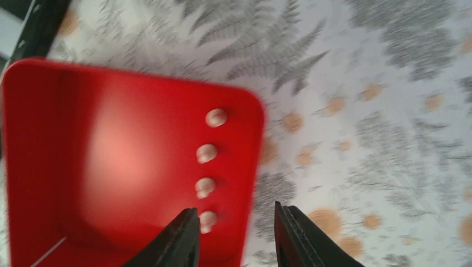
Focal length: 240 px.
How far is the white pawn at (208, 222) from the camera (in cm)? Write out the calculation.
Real size ≈ 2.2 cm
Edges: (207, 210), (209, 232)
Size in pixels = sqrt((209 - 207)^2 + (232 - 210)^2) = 22 px
Distance = focal length * real size / size in pixels = 240 * 2.2 / 22 = 24.0 cm
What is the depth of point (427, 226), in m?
0.252
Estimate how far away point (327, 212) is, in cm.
24.7
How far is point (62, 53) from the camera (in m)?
0.213
